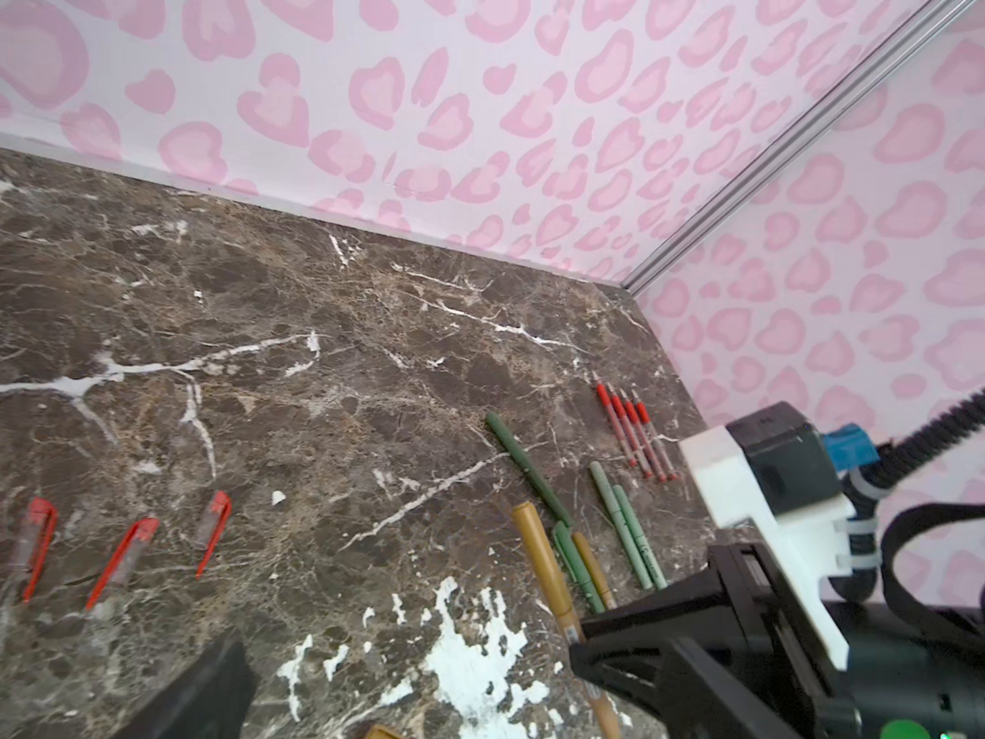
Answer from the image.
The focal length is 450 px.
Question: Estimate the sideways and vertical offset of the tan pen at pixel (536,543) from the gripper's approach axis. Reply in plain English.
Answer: To line the gripper up with the tan pen at pixel (536,543) in its own frame, it should move 4.5 centimeters to the right and 7.1 centimeters down.

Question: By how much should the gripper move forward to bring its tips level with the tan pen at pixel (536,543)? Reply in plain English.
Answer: To be level with the tan pen at pixel (536,543), the gripper must still advance 11.0 centimeters.

